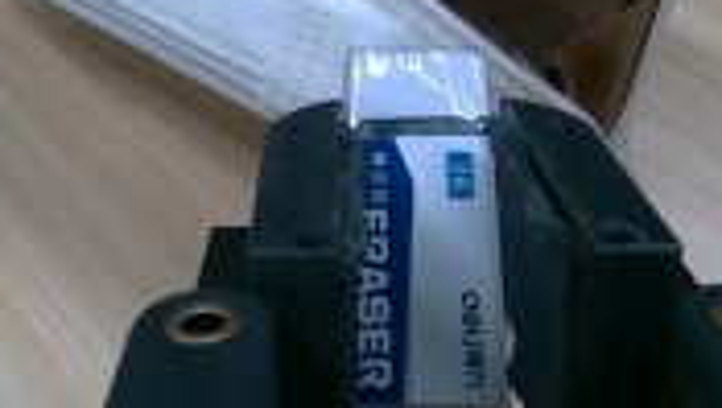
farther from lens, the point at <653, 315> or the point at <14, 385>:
the point at <14, 385>
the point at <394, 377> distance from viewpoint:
81 millimeters
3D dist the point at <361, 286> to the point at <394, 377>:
9 millimeters
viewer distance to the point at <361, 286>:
84 millimeters
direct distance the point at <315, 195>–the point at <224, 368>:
19 millimeters
